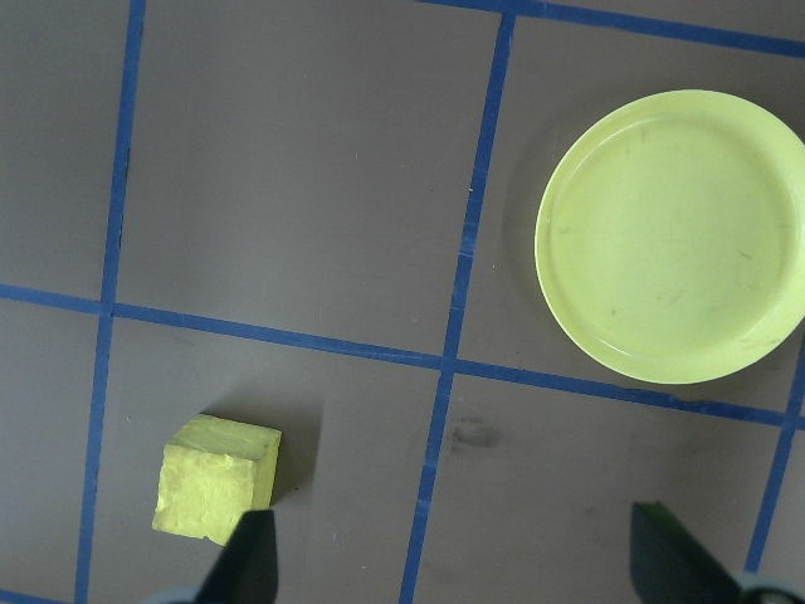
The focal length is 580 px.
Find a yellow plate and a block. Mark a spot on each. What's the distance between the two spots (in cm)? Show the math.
Yellow plate: pixel (669, 246), depth ~ 38.3 cm
Block: pixel (219, 462), depth ~ 36.1 cm
Difference across the image ~ 32.0 cm
Depth difference = 38.3 - 36.1 = 2.2 cm
Straight-line distance = sqrt(difference across the image**2 + depth difference**2) = sqrt(32.0**2 + 2.2**2) = 32.1 cm
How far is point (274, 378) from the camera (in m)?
0.412
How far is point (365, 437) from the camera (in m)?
0.415
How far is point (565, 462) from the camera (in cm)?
41.0
